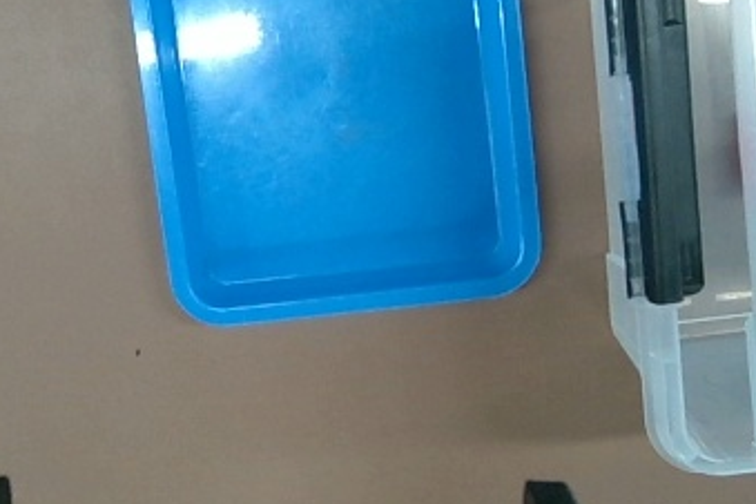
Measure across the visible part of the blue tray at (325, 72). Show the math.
Actual span ≈ 26.2 cm
Endpoints: (146, 97), (519, 46)
Span in the image = √((519 - 146)² + (97 - 46)²) = 376 px
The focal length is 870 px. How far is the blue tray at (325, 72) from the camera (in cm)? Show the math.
Distance from the camera = focal length · actual span / span in the image = 870 · 26.2 / 376 = 60.6 cm
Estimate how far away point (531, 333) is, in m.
0.64
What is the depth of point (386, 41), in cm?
62.0
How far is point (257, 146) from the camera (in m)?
0.63
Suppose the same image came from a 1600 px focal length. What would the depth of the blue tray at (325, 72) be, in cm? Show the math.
Distance from the camera = focal length · actual span / span in the image = 1600 · 26.2 / 376 = 111.5 cm
